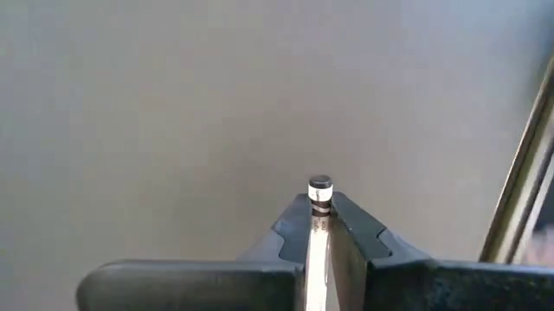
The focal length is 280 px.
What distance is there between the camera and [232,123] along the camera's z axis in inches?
6.45

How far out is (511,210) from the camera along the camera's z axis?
0.646ft

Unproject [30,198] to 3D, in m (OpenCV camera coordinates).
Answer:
(-0.133, 0.021, 0.148)

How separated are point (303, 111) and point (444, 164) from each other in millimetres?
104

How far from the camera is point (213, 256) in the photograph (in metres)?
0.17

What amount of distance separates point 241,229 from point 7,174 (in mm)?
127

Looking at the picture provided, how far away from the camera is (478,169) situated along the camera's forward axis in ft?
0.63

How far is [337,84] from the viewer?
0.17m

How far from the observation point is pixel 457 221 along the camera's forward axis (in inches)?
7.55

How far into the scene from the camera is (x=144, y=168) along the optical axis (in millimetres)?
157

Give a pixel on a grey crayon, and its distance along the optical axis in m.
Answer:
(319,185), 0.097 m

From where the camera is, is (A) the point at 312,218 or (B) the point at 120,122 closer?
(A) the point at 312,218

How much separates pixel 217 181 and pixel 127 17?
0.339 ft

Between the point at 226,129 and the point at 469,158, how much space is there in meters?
0.17

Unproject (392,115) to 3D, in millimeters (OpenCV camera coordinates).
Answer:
(73, -28, 180)

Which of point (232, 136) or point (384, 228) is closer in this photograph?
point (384, 228)

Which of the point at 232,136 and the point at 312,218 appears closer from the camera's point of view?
the point at 312,218

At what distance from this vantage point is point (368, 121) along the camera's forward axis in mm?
178
